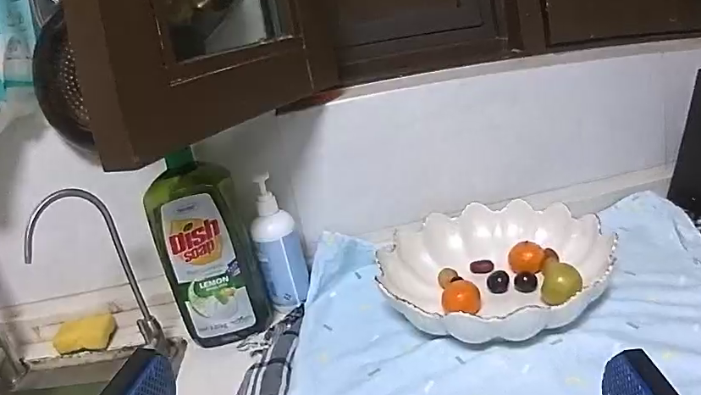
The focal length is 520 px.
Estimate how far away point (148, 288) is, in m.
0.694
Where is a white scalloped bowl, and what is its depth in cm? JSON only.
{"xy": [573, 235], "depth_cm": 63.9}
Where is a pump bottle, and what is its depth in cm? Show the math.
Location: (278, 247)
Endpoints: (259, 181), (296, 306)
Size in pixels = √((296 − 259)² + (306 − 181)²) = 130 px
Real size ≈ 16.9 cm
Depth = focal length × real size ÷ size in pixels = 520 × 16.9 ÷ 130 = 67.6 cm
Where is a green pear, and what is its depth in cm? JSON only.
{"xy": [562, 283], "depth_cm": 54.2}
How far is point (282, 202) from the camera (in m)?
0.693
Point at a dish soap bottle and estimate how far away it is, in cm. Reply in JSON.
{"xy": [205, 264], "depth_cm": 57.9}
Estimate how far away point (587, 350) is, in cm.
48.8
